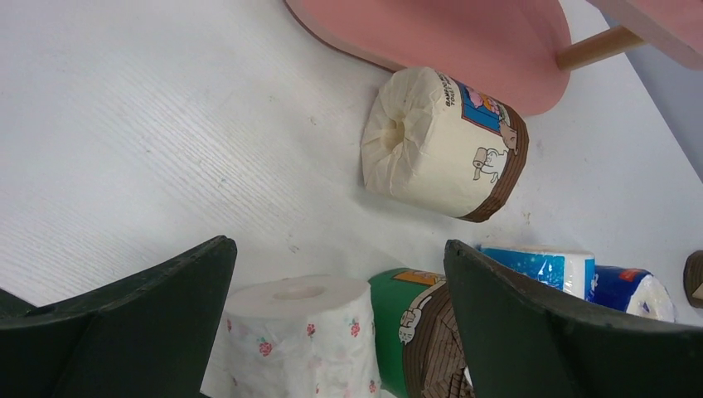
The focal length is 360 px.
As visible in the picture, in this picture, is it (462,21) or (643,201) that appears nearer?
(462,21)

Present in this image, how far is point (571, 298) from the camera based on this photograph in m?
0.086

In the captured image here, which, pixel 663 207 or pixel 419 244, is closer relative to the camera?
pixel 419 244

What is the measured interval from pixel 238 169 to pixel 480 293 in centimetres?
24.7

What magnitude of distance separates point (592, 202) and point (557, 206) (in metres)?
0.081

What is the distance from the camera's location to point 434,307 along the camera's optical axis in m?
0.266

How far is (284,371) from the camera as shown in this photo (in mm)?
218

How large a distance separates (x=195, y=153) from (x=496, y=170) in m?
0.251

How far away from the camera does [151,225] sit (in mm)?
277

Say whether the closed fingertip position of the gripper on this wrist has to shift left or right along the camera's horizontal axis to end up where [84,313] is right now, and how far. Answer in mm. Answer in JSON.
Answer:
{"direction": "left", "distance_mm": 48}

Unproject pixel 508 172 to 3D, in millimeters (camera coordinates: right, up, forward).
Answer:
(137, 27, 309)

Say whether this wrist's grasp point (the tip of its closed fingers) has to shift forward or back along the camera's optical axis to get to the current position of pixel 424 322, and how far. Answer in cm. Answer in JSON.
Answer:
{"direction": "forward", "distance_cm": 11.3}

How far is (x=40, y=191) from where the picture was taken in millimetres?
248

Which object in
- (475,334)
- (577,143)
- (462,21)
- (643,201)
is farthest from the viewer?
(643,201)

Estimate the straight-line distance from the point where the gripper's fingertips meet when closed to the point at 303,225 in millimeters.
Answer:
185

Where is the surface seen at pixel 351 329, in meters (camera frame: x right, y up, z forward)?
(0.002, -0.084, 0.239)

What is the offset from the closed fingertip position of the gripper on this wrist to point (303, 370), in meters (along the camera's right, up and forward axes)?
(-0.023, -0.086, 0.071)

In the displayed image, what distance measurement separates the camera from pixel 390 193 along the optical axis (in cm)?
30.1

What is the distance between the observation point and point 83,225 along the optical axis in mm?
258

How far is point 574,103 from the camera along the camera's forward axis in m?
0.510

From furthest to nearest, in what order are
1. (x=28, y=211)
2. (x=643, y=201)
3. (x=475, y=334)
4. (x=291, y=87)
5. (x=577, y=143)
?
(x=643, y=201)
(x=577, y=143)
(x=291, y=87)
(x=28, y=211)
(x=475, y=334)

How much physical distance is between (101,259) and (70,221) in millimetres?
34

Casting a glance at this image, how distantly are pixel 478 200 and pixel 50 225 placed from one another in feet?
1.083

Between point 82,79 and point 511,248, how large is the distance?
400 millimetres

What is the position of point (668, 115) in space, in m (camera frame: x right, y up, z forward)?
(0.556, 0.153, 0.617)

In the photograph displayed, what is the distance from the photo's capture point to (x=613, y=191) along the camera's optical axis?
0.547m

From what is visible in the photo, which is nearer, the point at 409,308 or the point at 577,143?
the point at 409,308
